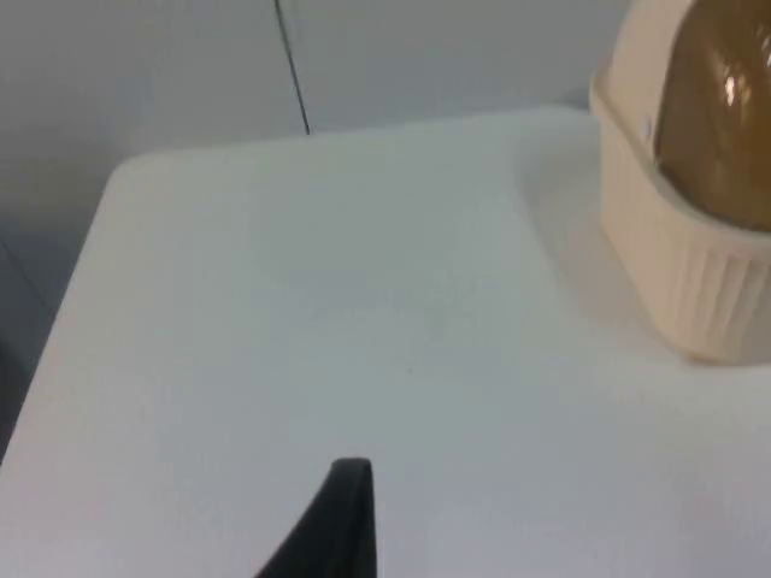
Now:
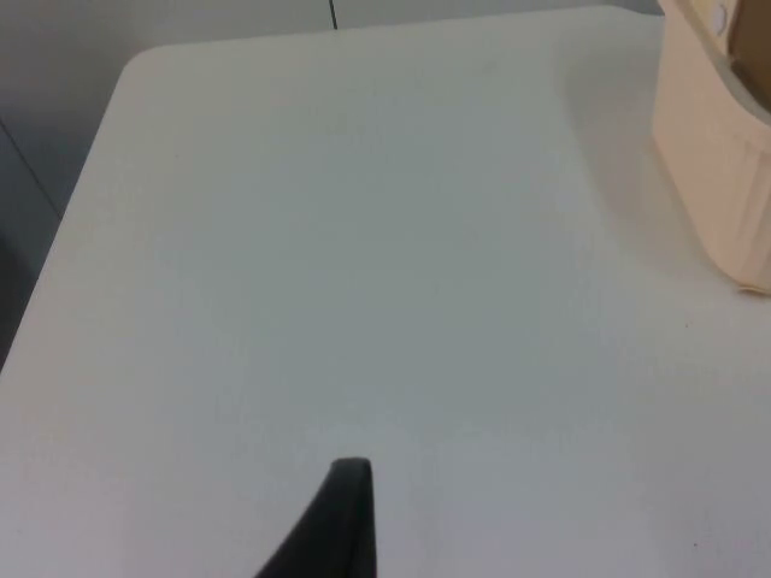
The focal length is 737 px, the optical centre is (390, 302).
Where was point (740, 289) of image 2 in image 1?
[687, 357]
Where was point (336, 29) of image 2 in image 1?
[308, 134]
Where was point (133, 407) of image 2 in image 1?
[131, 509]
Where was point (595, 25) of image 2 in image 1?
[545, 121]
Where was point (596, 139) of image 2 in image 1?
[551, 227]
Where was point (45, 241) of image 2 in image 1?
[38, 342]
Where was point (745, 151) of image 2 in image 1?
[676, 241]
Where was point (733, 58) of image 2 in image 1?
[659, 160]
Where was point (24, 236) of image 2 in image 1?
[18, 339]
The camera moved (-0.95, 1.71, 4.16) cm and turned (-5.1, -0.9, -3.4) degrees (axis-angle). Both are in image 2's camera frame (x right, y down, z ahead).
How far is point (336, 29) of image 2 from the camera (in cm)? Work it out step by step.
In image 1: (308, 134)
Lens distortion: small
Without the rotation = (308, 134) rotated by (5.1, 0.9, 3.4) degrees = (330, 59)
Parallax in y = 59 − 29 = 30 px
Pixels from centre = 59 − 302 = -243 px
Depth = (focal length × move down − pixels from centre × move ahead) ÷ parallax = (737 × 1.71 − (-243) × 4.16) ÷ 30 = (1260.27 − (-1010.88)) ÷ 30 = 2271.15 ÷ 30 = 75.7 cm
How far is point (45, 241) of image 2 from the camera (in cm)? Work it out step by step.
In image 1: (38, 342)
Lens distortion: small
Without the rotation = (38, 342) rotated by (5.1, 0.9, 3.4) degrees = (52, 256)
Parallax in y = 256 − 241 = 15 px
Pixels from centre = 256 − 302 = -46 px
Depth = (focal length × move down − pixels from centre × move ahead) ÷ parallax = (737 × 1.71 − (-46) × 4.16) ÷ 15 = (1260.27 − (-191.36)) ÷ 15 = 1451.63 ÷ 15 = 96.8 cm
